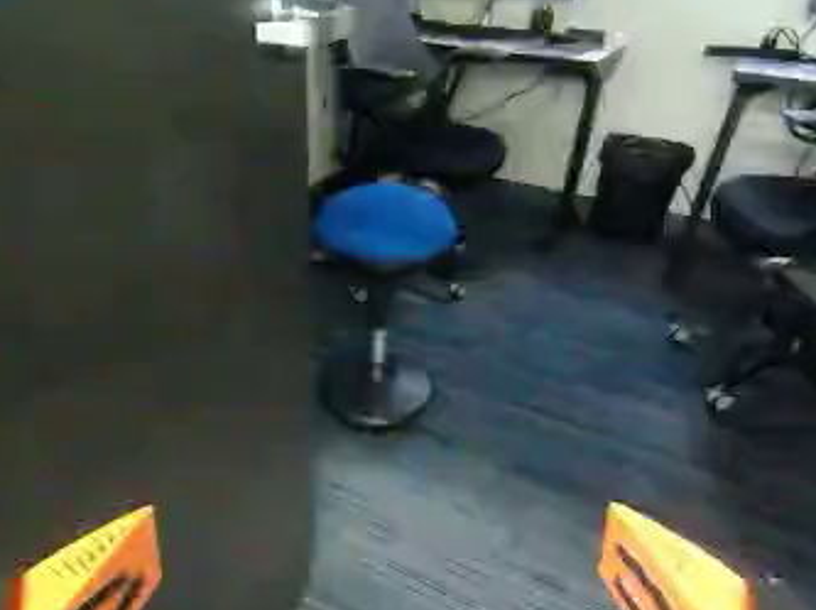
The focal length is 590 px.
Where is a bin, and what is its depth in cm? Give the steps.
Position in the image: (635, 184)
Endpoints: (598, 180), (672, 196)
Apparent size = √((672 − 598)² + (196 − 180)²) = 76 px
True size ≈ 31.7 cm
Distance from the camera = focal length × true size / apparent size = 590 × 31.7 / 76 = 246.1 cm
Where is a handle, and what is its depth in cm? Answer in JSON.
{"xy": [302, 15], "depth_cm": 53.4}
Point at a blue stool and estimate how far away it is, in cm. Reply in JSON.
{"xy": [385, 226], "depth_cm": 129.4}
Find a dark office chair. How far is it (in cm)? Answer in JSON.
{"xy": [427, 140], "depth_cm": 199.0}
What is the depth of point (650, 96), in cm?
251.3
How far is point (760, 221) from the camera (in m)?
1.48
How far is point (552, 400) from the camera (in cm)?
169.3
